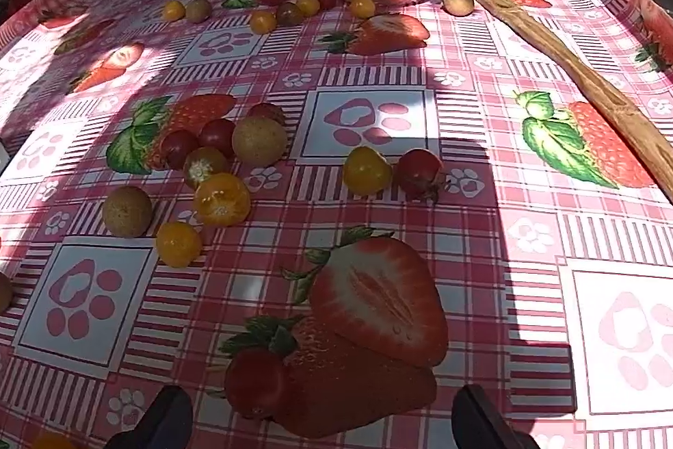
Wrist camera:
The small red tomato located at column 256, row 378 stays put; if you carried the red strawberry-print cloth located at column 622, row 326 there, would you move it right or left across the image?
Left.
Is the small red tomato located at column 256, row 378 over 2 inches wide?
No.
